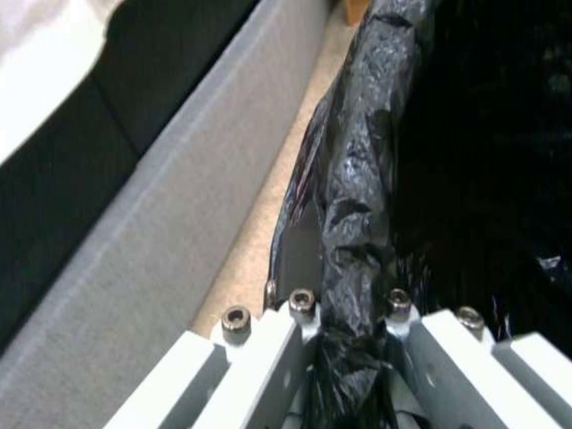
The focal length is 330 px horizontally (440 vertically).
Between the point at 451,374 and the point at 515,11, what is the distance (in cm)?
16.1

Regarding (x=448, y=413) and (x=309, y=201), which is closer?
(x=448, y=413)

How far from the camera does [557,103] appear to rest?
0.182 m

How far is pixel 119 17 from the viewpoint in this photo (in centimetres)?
40.6

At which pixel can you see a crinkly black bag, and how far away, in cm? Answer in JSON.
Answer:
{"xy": [359, 202], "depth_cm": 10.2}

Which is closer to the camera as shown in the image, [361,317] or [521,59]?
[361,317]

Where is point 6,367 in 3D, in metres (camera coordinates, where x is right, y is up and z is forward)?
(-0.261, -0.108, 0.316)

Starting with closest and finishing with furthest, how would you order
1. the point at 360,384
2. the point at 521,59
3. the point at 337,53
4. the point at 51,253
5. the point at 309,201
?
the point at 360,384, the point at 309,201, the point at 521,59, the point at 51,253, the point at 337,53

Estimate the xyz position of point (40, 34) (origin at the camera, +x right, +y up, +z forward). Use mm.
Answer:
(-195, 107, 271)

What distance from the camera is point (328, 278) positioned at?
9.9cm

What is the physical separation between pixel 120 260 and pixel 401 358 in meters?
0.384

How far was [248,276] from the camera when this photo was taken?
53.5 centimetres

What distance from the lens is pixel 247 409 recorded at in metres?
0.066

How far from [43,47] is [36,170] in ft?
0.352

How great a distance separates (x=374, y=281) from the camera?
9.7cm

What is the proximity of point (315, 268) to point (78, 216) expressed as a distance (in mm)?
363

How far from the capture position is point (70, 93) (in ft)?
0.975

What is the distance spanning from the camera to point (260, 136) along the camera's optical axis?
62.9 cm
